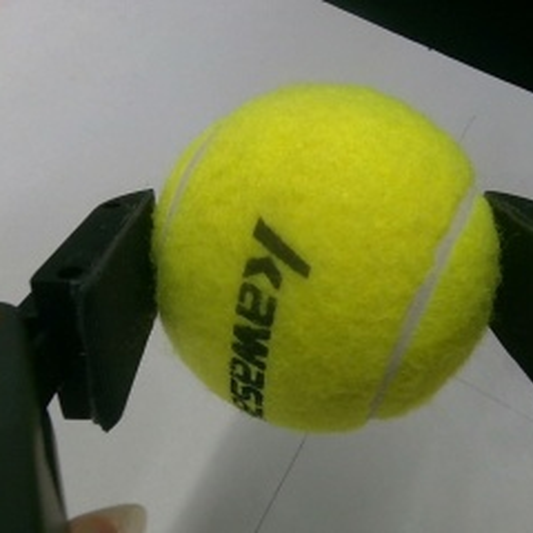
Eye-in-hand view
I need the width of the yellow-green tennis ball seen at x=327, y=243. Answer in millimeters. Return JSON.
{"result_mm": 64}
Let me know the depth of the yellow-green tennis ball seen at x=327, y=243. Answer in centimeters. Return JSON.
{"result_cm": 8}
